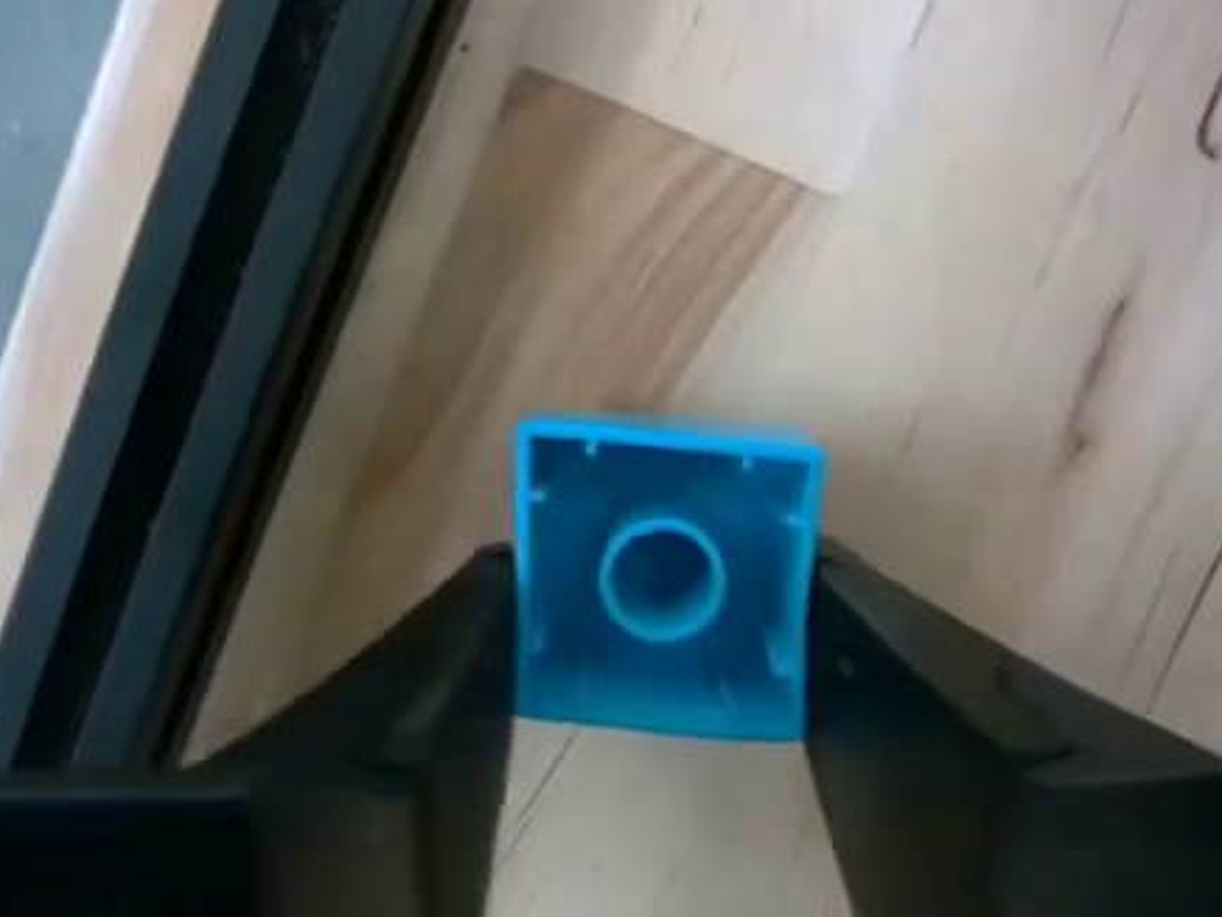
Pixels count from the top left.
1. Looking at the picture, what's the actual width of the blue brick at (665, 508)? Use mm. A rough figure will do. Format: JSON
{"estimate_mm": 31}
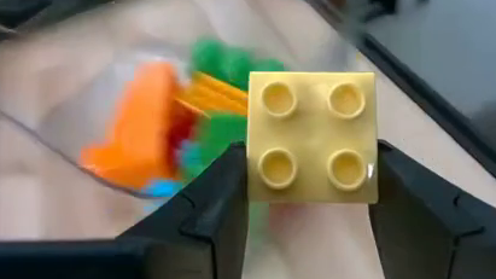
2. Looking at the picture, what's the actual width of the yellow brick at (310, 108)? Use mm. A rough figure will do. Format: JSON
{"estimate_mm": 30}
